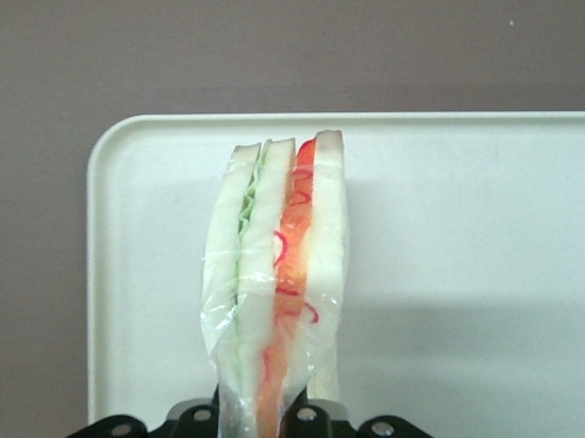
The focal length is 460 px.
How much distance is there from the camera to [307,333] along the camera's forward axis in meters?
0.129

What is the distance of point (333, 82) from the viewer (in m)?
0.274

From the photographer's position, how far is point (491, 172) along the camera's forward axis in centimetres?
26.4

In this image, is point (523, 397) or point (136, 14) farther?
point (136, 14)

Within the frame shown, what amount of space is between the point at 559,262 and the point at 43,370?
317 mm

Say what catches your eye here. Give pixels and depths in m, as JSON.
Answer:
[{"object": "tray", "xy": [510, 252], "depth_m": 0.262}, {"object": "sandwich", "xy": [277, 265], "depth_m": 0.137}]

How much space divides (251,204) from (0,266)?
0.701 ft

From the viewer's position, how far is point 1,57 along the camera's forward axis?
0.288 meters

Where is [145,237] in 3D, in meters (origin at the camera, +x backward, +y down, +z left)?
(-0.275, 0.011, 0.088)

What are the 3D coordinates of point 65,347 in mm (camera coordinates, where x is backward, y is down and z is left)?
(-278, 79, 140)

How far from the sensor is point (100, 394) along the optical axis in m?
0.270

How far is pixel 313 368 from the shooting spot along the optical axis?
0.416ft

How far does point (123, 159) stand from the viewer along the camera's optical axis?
278 mm

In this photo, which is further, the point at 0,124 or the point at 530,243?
the point at 0,124

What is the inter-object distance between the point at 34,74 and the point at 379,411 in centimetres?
29.4

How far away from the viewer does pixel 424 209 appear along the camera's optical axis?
0.266m

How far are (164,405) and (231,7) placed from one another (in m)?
0.244
